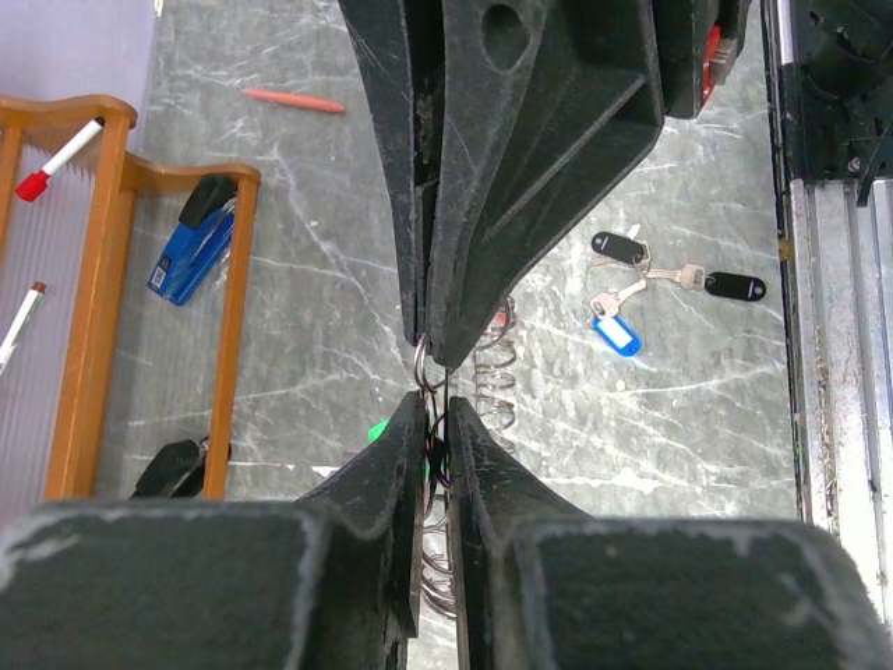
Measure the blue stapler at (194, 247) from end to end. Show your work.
Physical span: about 14.8 cm
Edges: (169, 299), (229, 178)
Span in pixels = sqrt((229 - 169)^2 + (299 - 178)^2) = 135 px
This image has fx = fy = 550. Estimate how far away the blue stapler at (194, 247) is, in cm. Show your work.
Depth = focal length * physical span / span in pixels = 550 * 14.8 / 135 = 60.3 cm
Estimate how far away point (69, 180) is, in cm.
49.9
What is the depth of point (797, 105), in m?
0.478
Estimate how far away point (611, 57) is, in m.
0.109
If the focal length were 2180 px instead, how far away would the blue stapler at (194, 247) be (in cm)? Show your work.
Depth = focal length * physical span / span in pixels = 2180 * 14.8 / 135 = 239.0 cm
